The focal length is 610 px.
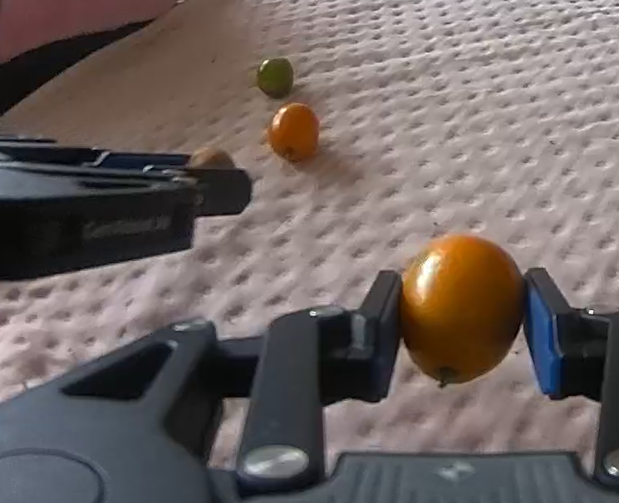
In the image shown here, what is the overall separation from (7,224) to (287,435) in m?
0.098

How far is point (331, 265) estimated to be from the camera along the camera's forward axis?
300 mm

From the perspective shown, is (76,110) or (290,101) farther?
(76,110)

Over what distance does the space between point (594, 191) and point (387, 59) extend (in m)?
0.204

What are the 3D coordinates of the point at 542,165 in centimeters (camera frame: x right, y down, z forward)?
(12.9, -4.7, 32.1)

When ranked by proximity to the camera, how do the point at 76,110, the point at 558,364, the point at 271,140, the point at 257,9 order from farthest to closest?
the point at 257,9
the point at 76,110
the point at 271,140
the point at 558,364

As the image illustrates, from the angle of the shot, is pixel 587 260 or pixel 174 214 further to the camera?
pixel 587 260

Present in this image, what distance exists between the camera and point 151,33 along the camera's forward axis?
21.06 inches

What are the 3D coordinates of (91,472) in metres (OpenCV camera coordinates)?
(-0.024, 0.024, 0.061)

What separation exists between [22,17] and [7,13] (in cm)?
1.6

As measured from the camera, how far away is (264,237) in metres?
0.323

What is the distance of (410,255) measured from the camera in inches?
11.59

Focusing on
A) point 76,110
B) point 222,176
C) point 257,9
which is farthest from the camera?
point 257,9

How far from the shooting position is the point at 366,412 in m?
0.239

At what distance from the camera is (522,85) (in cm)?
38.4

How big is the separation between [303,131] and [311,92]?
7.6 centimetres

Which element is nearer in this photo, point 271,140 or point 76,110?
point 271,140

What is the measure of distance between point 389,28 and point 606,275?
0.303 metres

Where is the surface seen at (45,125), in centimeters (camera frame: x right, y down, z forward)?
(-21.6, -8.8, 45.7)

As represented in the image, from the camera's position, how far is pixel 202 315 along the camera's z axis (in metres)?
0.292

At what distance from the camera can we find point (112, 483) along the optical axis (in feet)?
0.196

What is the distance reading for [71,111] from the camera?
46.5 cm

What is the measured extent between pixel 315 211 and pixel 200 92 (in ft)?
0.563
